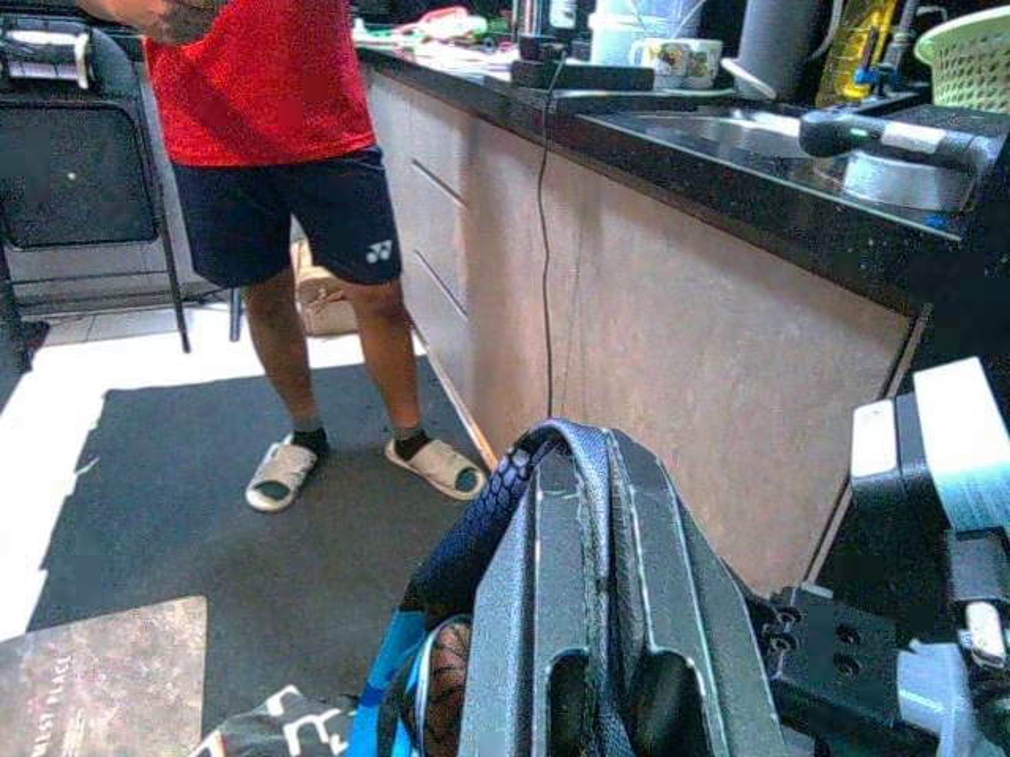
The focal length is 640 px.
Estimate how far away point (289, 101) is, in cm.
97.3
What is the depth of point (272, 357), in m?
1.199
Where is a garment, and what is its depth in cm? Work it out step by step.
Position in the image: (269, 90)
Edges: (159, 102), (357, 64)
Size in the image = sqrt((357 - 159)^2 + (102 - 64)^2) = 202 px
Real size ≈ 30.7 cm
Distance from the camera = focal length * real size / size in the image = 640 * 30.7 / 202 = 97.3 cm
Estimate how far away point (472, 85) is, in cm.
111.0
